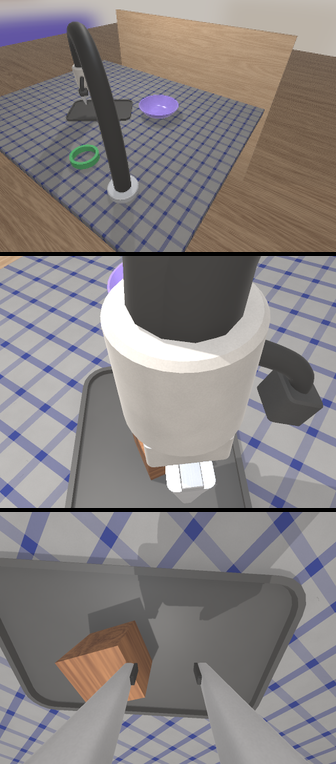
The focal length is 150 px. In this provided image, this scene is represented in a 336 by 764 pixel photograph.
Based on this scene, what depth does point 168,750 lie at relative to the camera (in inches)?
9.44

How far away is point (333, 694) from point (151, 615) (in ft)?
0.779

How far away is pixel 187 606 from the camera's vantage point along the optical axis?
0.426 feet

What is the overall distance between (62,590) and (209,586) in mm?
126

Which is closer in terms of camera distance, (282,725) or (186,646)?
(186,646)

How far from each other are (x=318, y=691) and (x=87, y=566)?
0.910 feet

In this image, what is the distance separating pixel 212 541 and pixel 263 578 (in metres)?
0.048

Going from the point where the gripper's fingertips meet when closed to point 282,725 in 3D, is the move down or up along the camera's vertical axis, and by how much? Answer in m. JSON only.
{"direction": "down", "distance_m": 0.103}

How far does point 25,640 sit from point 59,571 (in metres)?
0.086

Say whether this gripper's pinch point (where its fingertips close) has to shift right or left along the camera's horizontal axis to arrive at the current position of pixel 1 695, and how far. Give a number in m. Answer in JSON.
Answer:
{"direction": "left", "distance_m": 0.217}

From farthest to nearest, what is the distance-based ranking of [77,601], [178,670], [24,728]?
[24,728]
[178,670]
[77,601]

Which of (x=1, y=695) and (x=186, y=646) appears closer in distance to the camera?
(x=186, y=646)

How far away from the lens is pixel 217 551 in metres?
0.113

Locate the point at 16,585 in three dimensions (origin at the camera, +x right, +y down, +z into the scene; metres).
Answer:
(-0.130, -0.045, 0.125)

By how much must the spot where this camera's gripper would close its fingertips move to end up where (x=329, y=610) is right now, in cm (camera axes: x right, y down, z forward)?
(14.7, -4.5, 3.2)

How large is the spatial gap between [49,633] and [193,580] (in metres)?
0.148

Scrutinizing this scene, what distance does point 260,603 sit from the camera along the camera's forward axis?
127 mm

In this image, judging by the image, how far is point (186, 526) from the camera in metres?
0.107

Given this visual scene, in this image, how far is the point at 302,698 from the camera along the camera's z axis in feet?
0.593

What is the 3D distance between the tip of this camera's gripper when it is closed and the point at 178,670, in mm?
66

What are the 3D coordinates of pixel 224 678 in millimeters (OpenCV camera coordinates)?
(64, 46, 165)

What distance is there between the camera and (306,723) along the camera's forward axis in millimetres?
202

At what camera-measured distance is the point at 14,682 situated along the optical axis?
180 mm

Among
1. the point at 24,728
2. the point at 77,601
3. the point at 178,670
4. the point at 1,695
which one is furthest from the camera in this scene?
the point at 24,728

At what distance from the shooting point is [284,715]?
0.196m

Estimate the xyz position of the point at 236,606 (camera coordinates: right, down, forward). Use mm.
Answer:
(60, -28, 129)

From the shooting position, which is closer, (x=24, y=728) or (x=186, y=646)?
(x=186, y=646)
